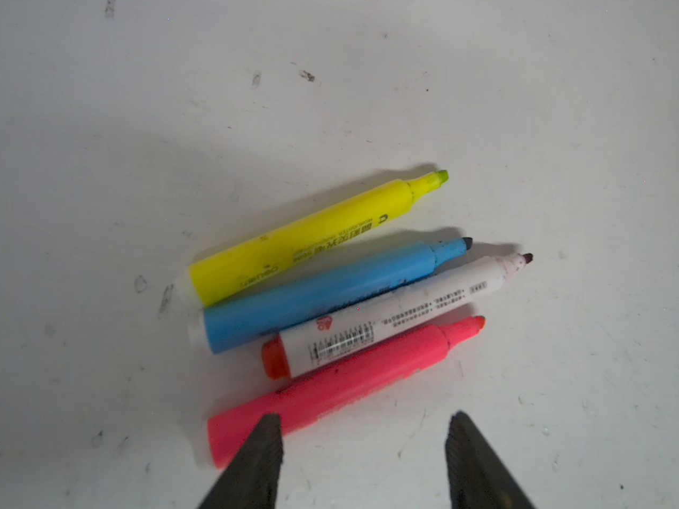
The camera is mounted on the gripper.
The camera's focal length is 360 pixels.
Question: Right or left? Which way must the blue pen at x=234, y=321 be moved for it to appear horizontally centred in the photo?
Answer: right

Question: Should the gripper translate right or left in the image frame to decrease separation from the yellow highlighter pen at x=241, y=266?
Answer: left

Question: In the direction the gripper is pointing, would moving 5 centimeters take the fingertips beyond the pink pen at x=341, y=384?
Answer: yes

Question: If the blue pen at x=234, y=321 were picked up and set down at the pink pen at x=341, y=384, which way would it have moved across the image: left or right?
Answer: right

Question: The white pen at x=341, y=332 is fixed in place; which horizontal direction should the blue pen at x=234, y=321 be shifted to reach it?
Answer: right

Question: Assuming the pink pen at x=341, y=384 stays put, should the yellow highlighter pen at x=241, y=266 be carried down or up in the picture to reach it?
Answer: down

